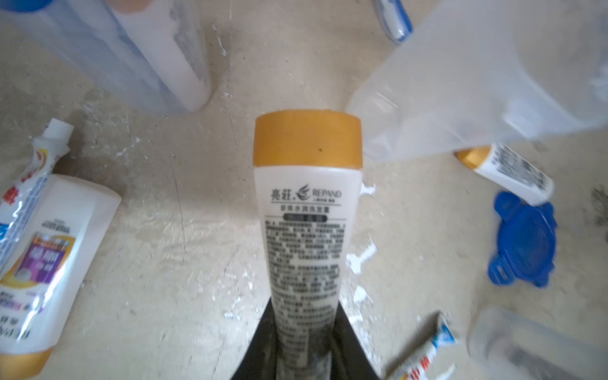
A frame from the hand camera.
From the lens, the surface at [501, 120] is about 0.084 metres away.
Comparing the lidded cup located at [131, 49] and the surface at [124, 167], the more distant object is the surface at [124, 167].
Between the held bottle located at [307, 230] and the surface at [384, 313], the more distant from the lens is the surface at [384, 313].
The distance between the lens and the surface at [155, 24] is 0.085 metres.
